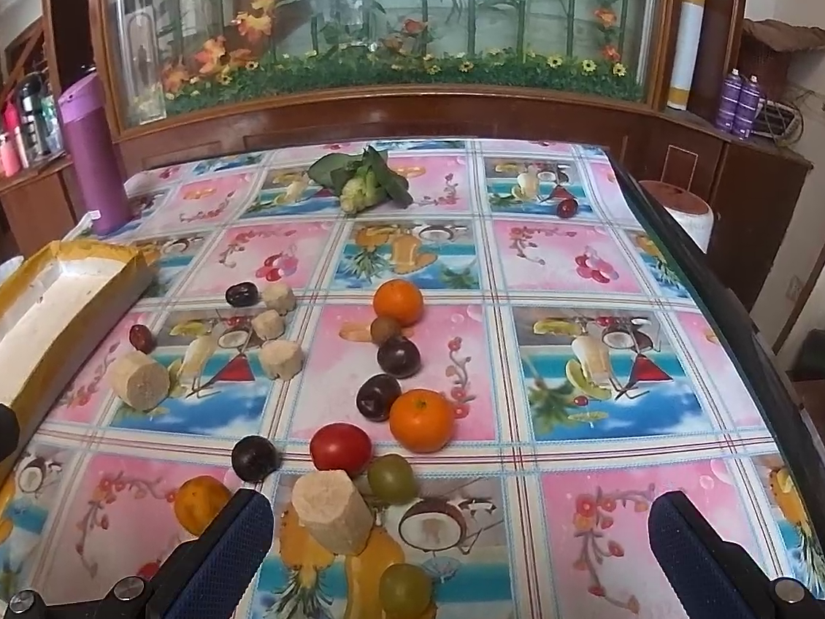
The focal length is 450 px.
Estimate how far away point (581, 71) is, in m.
1.131
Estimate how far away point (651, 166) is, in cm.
127.2
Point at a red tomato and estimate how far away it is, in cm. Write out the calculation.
Location: (342, 447)
Edges: (310, 443), (372, 453)
Apparent span = √((372 − 310)² + (453 − 443)²) = 63 px
Real span ≈ 3.2 cm
Depth = focal length × real span / apparent span = 450 × 3.2 / 63 = 22.9 cm
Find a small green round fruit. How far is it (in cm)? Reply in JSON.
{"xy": [407, 588], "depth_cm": 17.2}
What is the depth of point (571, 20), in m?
1.049
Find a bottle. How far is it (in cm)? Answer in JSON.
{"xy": [731, 87], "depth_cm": 100.9}
